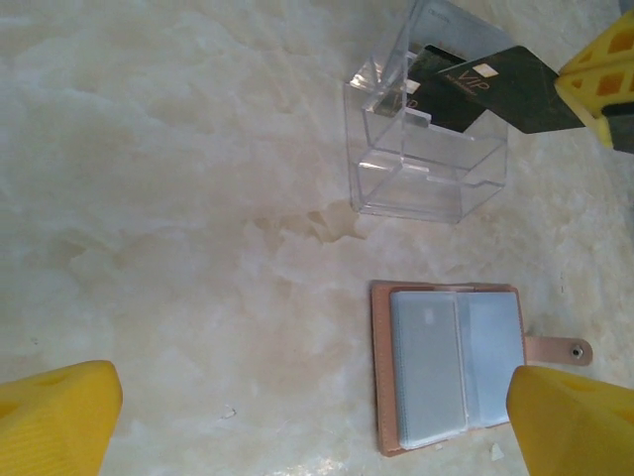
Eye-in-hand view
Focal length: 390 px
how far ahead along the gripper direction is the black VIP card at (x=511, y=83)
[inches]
Along the tool axis, the black VIP card at (x=511, y=83) sits beyond the tool tip by 6.1 in.

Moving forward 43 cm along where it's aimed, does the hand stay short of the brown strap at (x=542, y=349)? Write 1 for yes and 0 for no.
0

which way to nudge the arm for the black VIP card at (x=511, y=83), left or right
For alignment with the black VIP card at (x=511, y=83), the direction of travel is right.

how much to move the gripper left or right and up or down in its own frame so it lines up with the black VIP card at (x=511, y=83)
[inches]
The sideways and vertical offset from the gripper's axis to the black VIP card at (x=511, y=83) is 4.2 in right and 2.2 in up.

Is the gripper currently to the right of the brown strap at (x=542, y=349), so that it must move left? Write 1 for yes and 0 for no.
0

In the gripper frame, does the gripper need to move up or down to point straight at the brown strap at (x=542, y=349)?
In the gripper's frame, the vertical direction toward the brown strap at (x=542, y=349) is down.

